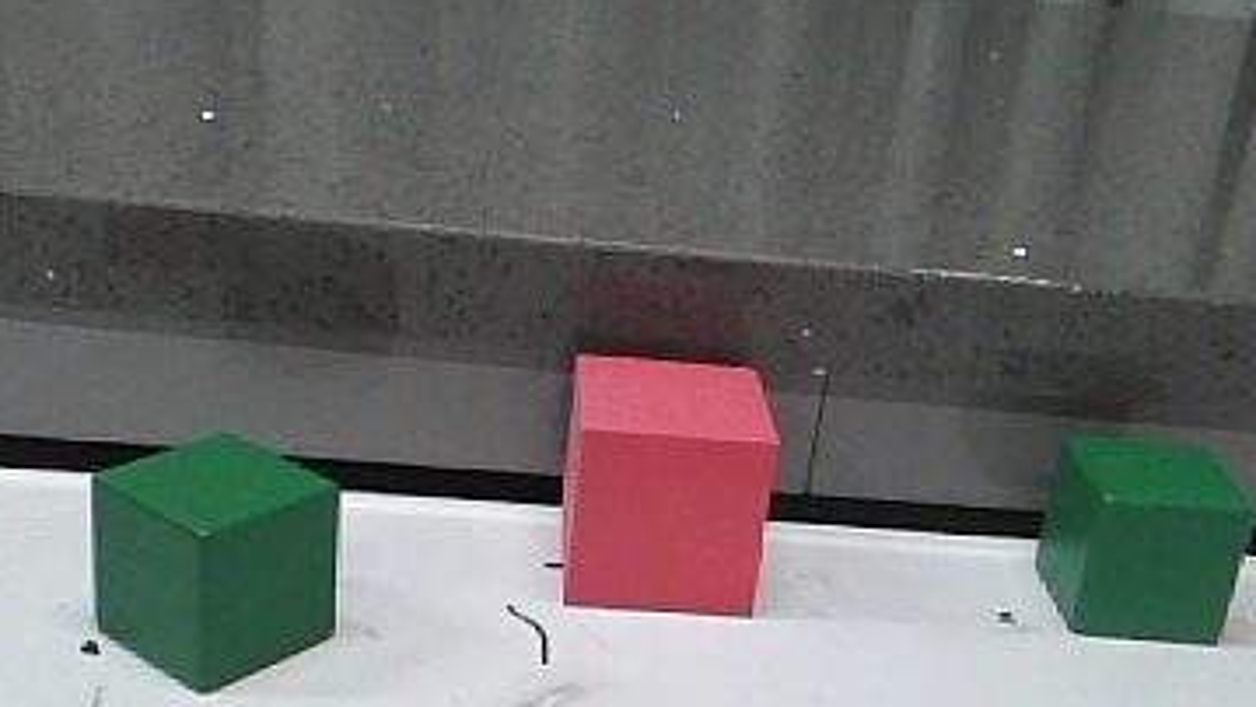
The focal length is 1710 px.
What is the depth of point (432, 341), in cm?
56.1
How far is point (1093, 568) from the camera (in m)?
0.532
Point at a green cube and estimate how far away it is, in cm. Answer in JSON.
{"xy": [215, 533], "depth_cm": 44.2}
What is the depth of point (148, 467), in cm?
47.0
